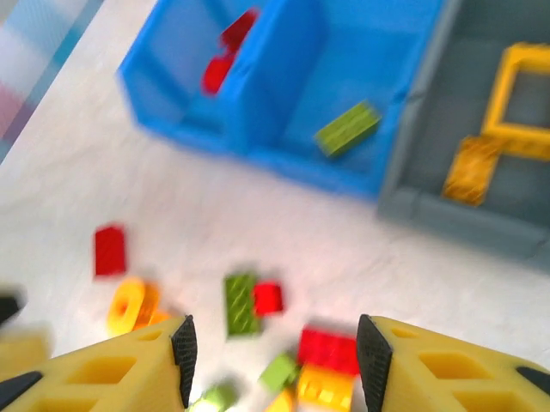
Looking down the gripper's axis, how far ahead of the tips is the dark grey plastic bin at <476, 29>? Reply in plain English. 33.1cm along the approach axis.
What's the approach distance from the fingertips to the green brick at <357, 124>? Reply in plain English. 29.3cm ahead.
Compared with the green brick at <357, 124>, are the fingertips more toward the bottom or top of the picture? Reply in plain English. The fingertips are closer to the bottom edge than the green brick at <357, 124>.
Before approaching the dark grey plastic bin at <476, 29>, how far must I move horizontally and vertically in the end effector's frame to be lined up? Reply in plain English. Go 21.3cm right and 8.5cm up.
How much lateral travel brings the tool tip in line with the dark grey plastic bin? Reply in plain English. Just about 21.3cm right.
